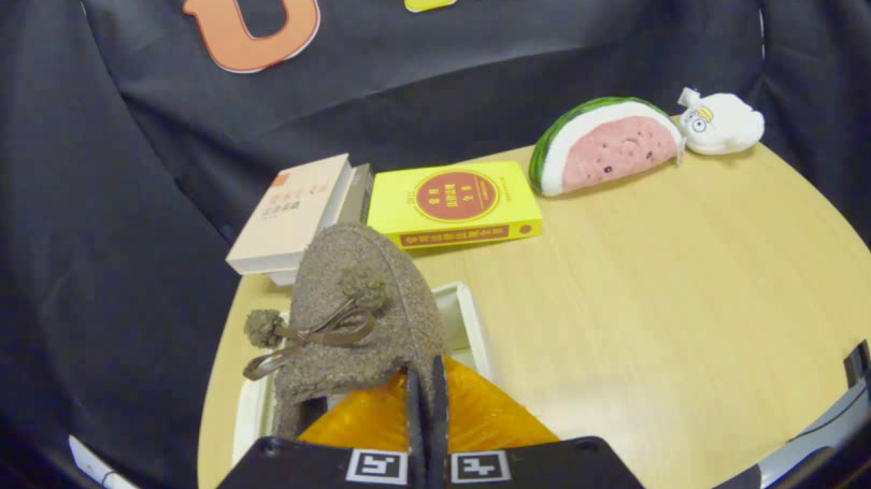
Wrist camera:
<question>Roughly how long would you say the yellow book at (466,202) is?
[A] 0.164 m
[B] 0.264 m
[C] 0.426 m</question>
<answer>B</answer>
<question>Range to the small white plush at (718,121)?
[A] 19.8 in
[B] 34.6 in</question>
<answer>A</answer>
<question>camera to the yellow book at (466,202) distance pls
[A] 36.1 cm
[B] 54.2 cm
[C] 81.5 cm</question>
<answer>B</answer>
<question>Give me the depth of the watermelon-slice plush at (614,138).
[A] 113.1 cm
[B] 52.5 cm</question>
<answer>B</answer>
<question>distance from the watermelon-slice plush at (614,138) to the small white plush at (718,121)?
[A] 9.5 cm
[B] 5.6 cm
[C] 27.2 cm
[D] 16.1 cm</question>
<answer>C</answer>
